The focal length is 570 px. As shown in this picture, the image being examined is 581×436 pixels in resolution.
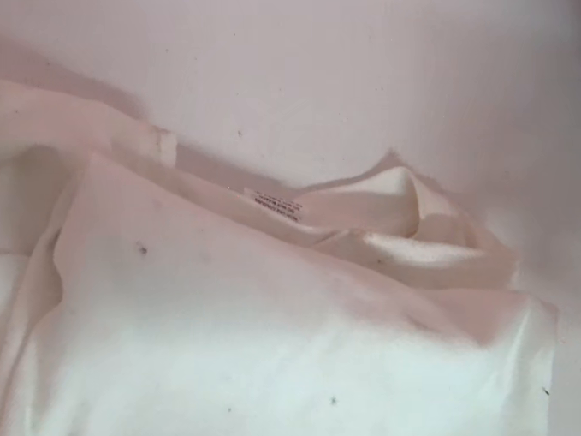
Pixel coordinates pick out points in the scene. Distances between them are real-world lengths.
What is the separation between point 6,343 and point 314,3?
0.657 ft

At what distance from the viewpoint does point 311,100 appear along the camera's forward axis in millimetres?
267

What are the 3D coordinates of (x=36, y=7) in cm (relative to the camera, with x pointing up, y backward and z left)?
(7.6, -20.4, 9.8)

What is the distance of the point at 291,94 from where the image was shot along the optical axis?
262 mm

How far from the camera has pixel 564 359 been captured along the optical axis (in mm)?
327

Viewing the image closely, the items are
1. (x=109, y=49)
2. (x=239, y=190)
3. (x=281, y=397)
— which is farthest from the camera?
(x=239, y=190)

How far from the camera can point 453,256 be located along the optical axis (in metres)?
0.274

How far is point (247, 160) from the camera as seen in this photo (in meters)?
0.244

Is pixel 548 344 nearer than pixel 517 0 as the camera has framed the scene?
Yes

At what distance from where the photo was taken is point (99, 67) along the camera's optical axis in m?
0.215

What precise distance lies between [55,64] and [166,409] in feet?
0.407

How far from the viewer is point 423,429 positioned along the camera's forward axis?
0.217 meters

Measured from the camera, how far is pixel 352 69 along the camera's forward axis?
28.4cm

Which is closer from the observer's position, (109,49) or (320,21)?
(109,49)

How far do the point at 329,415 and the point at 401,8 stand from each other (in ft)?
0.671

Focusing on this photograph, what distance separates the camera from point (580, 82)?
37.8 centimetres

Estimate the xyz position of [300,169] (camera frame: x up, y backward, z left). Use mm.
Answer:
(21, -258, -3)

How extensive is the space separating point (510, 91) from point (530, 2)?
0.214 ft

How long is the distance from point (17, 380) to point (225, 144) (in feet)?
0.401

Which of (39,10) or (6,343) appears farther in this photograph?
(39,10)

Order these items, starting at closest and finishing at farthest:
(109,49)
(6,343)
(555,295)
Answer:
(6,343), (109,49), (555,295)

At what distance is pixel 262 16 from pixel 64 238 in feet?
0.485

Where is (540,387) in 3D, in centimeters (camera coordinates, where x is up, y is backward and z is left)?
(-5.9, -24.3, -9.3)
